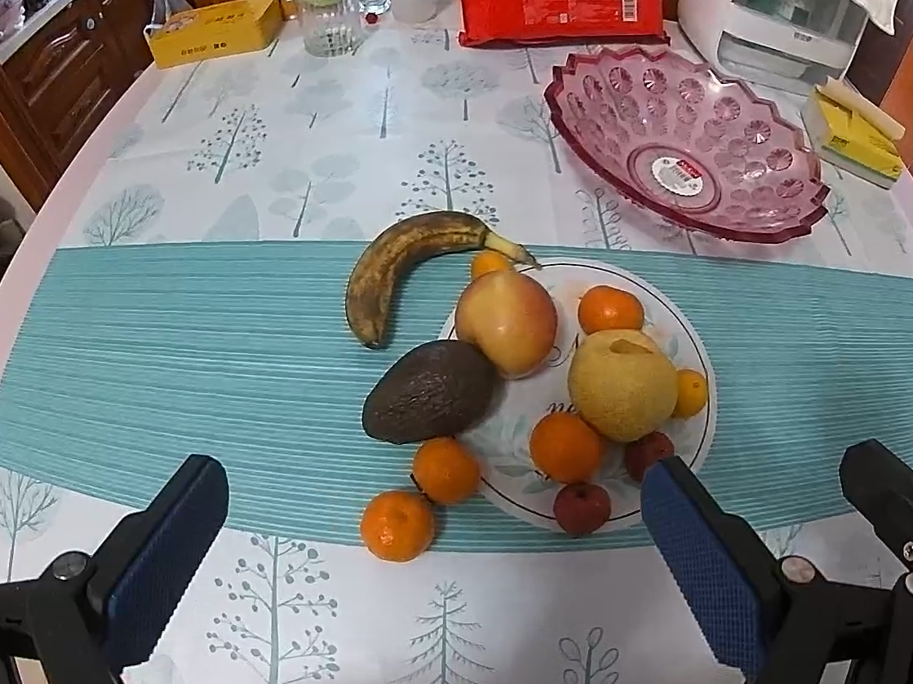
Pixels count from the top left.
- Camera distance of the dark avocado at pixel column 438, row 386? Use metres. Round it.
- around 0.28 metres
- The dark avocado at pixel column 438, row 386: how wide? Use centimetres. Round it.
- around 7 centimetres
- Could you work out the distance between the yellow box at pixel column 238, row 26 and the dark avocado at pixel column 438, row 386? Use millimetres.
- around 574 millimetres
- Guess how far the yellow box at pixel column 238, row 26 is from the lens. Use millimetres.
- around 555 millimetres
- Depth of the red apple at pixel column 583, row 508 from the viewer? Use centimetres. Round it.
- around 26 centimetres
